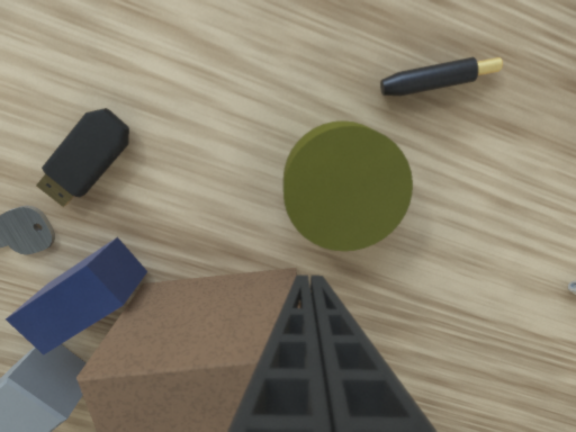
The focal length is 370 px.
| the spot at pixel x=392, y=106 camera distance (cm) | 16 |
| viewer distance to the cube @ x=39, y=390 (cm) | 17 |
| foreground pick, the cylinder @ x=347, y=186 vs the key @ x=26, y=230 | cylinder |
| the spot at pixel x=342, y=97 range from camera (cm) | 16 |
